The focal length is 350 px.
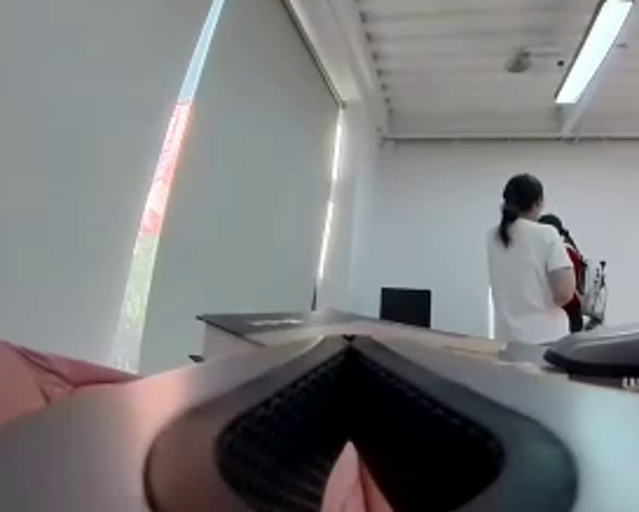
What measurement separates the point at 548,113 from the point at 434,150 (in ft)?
4.251

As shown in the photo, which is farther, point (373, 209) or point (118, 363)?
point (373, 209)

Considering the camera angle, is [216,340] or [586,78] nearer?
[216,340]

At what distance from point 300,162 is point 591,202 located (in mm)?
2920

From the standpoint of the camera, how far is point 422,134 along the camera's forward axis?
3426 millimetres

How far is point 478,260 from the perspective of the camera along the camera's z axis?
315.9 cm

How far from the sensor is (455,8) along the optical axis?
75.25 inches

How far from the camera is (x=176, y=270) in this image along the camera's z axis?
1214 mm

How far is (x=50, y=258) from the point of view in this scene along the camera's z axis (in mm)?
760

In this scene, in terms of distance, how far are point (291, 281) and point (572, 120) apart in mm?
3021

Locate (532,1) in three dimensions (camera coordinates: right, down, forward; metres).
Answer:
(1.427, -1.635, 1.691)

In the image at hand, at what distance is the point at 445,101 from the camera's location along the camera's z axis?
121.67 inches

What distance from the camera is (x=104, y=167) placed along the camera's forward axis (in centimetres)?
86.5

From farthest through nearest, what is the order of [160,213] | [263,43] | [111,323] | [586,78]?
[586,78], [263,43], [160,213], [111,323]

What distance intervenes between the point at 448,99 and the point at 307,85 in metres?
1.693

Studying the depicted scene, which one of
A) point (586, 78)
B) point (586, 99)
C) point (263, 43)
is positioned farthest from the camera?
point (586, 99)

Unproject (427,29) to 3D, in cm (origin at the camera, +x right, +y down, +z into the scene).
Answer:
(79.5, -165.3, 216.4)

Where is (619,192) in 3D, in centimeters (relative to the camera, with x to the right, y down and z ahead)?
(302.3, -49.1, 284.7)

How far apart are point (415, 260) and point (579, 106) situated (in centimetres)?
212.1

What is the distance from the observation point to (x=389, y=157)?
3.565 m

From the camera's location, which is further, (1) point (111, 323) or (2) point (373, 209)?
(2) point (373, 209)

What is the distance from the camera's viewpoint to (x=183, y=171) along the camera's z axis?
3.877 feet

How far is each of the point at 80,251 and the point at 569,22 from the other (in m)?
3.042
